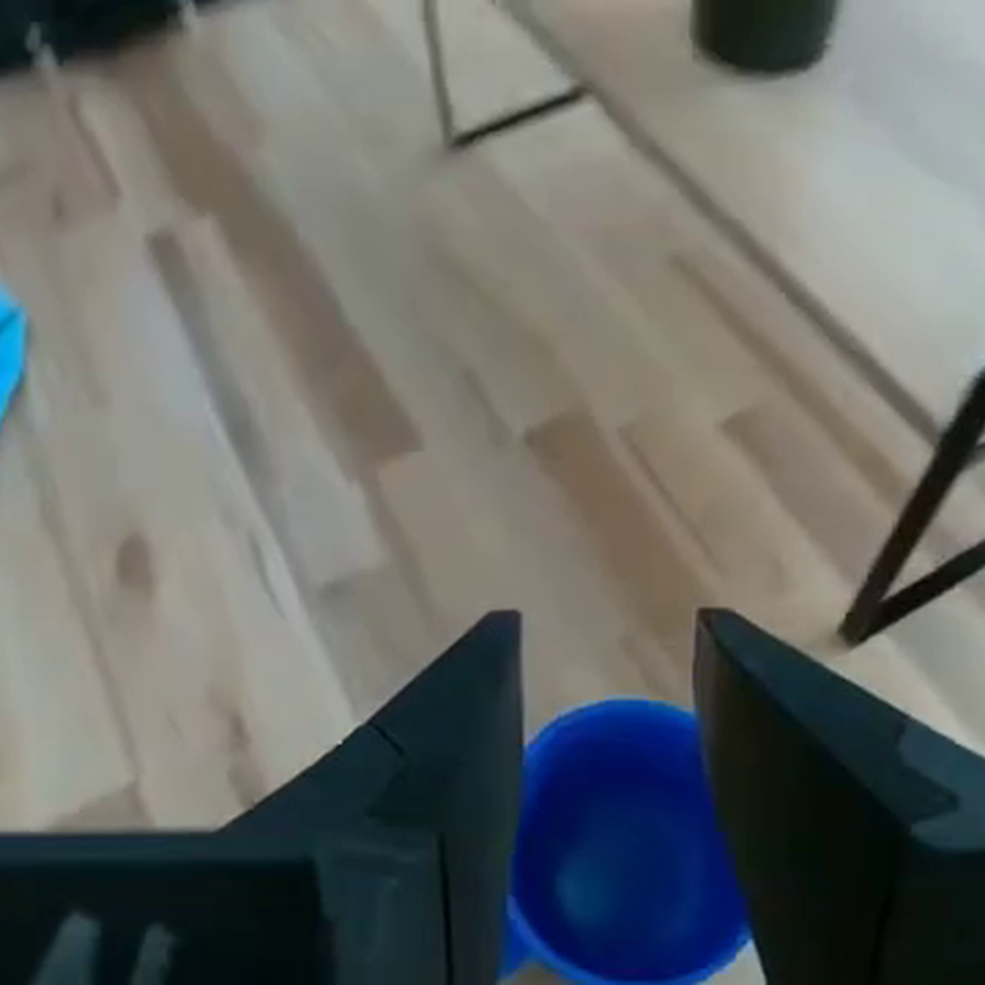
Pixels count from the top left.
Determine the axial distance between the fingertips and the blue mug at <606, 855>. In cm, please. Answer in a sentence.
To be level with the blue mug at <606, 855>, the gripper must still advance 18.5 centimetres.
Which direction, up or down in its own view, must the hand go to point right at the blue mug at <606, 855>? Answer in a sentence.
To face the blue mug at <606, 855> head-on, the arm should shift in its camera frame down.
